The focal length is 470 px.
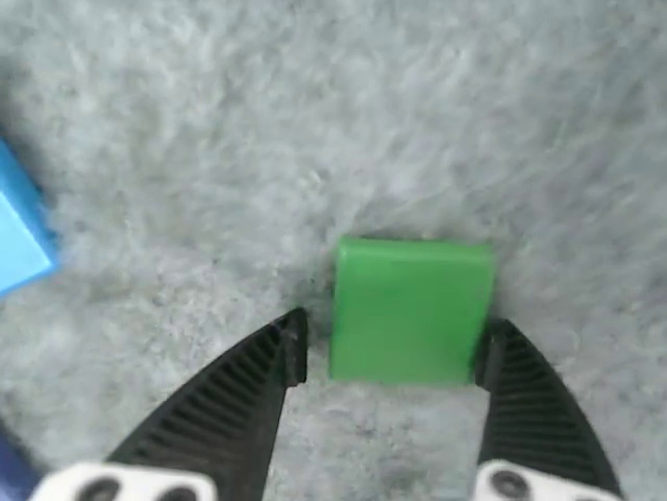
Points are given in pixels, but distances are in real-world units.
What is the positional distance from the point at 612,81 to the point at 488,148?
28 mm

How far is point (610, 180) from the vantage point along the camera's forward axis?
106mm

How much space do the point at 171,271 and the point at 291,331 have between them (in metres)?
0.031

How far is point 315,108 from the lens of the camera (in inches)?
3.89

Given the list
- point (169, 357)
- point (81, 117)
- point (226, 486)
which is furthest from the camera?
point (169, 357)

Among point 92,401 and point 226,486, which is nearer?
point 226,486

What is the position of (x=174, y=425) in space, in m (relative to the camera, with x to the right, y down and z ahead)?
(-0.027, 0.032, 0.085)

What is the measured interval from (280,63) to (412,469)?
11.1 centimetres

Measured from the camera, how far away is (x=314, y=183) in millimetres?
104

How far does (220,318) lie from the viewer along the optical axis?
11.5 cm

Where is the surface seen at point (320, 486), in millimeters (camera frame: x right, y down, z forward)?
(-2, 68, 134)

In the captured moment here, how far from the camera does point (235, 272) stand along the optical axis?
0.364 feet

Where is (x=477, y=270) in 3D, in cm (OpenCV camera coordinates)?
(3.3, 0.6, 10.4)

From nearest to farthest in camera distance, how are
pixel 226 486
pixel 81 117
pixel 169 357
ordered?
pixel 226 486, pixel 81 117, pixel 169 357

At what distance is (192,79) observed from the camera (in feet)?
0.314

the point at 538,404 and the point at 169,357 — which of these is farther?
the point at 169,357

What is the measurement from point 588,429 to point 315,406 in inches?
2.56

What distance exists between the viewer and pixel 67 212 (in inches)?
4.09

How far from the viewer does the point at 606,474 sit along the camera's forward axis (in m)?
0.076

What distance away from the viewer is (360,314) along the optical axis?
4.21 inches

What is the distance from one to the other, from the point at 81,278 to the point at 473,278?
3.50 inches

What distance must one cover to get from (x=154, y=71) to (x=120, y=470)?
73mm

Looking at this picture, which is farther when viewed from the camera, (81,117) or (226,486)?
(81,117)
